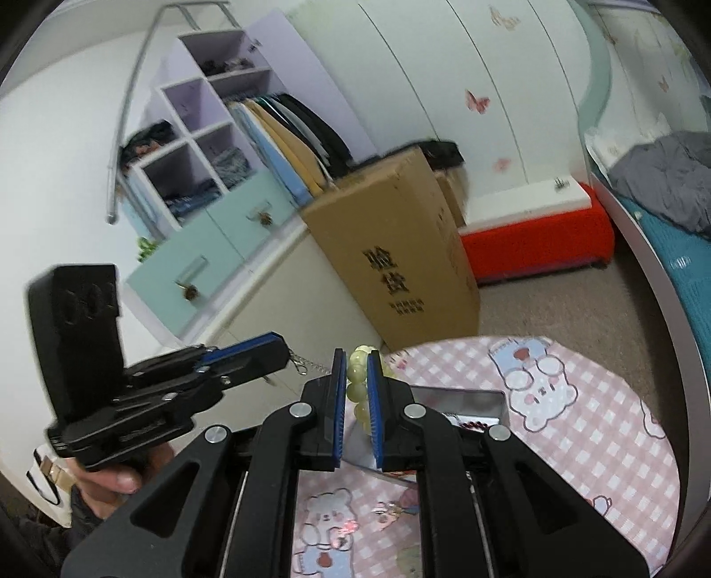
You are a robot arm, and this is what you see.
**Question:** What's the camera's distance to pixel (484, 86) in inches? Answer in JSON.
**Answer:** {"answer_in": 36.4}

**Question:** What's the camera's distance to pixel (287, 239) in inches? Answer in JSON.
**Answer:** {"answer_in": 41.5}

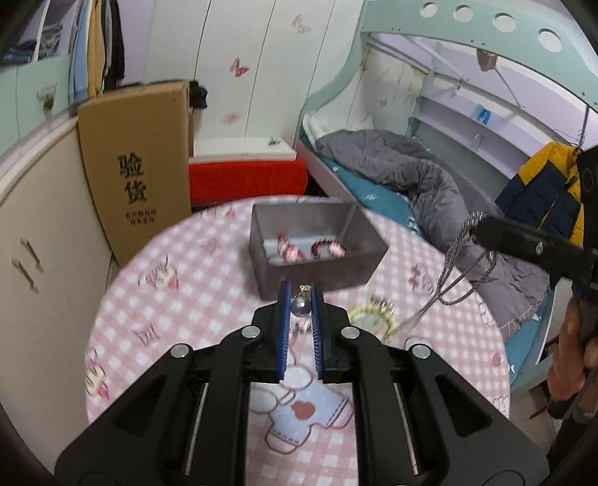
**Question:** What's the camera's distance to pixel (194, 71) in inches? Answer in JSON.
**Answer:** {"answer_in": 40.8}

**Question:** What's the camera's distance to pixel (218, 199) in inches? Answer in JSON.
**Answer:** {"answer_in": 52.4}

